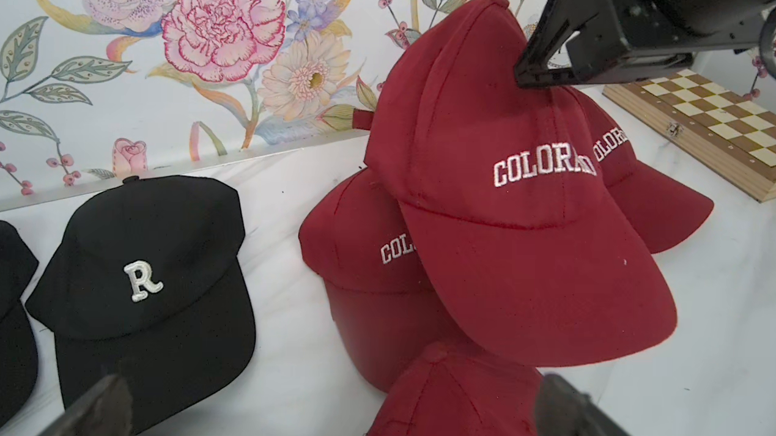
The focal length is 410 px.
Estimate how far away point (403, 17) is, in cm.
57.1
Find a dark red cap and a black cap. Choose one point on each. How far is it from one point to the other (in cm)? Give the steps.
Dark red cap: pixel (390, 315), depth ≈ 36.2 cm
Black cap: pixel (141, 299), depth ≈ 35.3 cm
Offset across the image ≈ 21.5 cm
Depth offset = 36.2 - 35.3 = 0.9 cm
Total distance = sqrt(offset across the image^2 + depth offset^2) = sqrt(21.5^2 + 0.9^2) = 21.5 cm
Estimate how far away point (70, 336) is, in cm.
36.7
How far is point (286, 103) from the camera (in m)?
0.593
